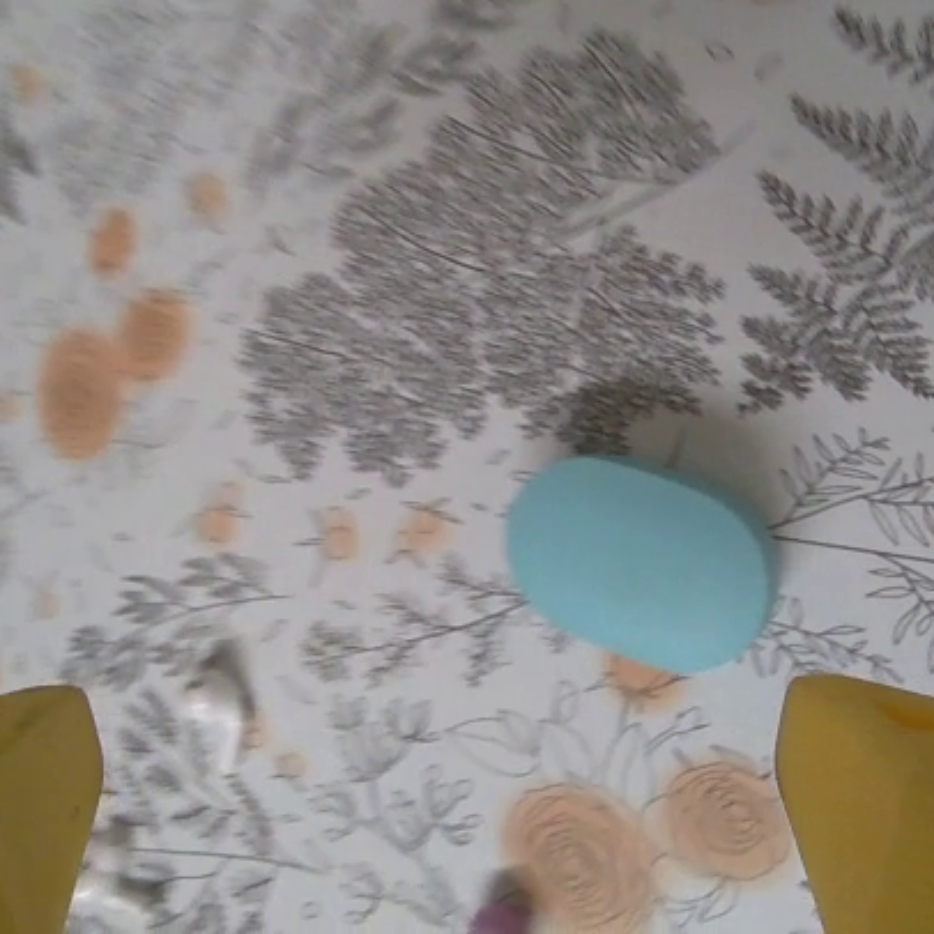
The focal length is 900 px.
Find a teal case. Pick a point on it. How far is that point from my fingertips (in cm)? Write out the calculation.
Where the fingertips would meet: pixel (439, 723), depth ≈ 9.3 cm
Teal case: pixel (640, 562), depth ≈ 19.0 cm
Ahead = object depth - fingertip depth = 19.0 - 9.3 = 9.7 cm
Right of the fingertips ≈ 4.4 cm
Down from the fingertips ≈ 0.3 cm
Straight-line distance = √(ahead² + right² + down²) = √(9.7² + 4.4² + 0.3²) = 10.7 cm
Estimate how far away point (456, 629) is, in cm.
24.1
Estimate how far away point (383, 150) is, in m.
0.26
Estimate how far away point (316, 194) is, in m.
0.27
